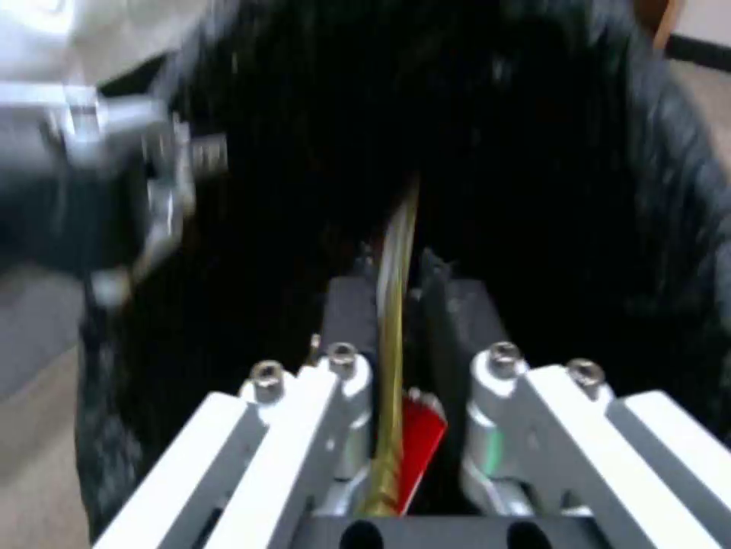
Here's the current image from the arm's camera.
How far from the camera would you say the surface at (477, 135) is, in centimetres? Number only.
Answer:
23.1
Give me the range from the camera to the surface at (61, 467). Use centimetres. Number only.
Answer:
46.2
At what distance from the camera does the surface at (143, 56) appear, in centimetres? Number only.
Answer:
42.4
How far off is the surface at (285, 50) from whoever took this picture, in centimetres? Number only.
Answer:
18.6
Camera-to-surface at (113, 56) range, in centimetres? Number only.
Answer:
39.0
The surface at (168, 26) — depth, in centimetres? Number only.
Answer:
41.8
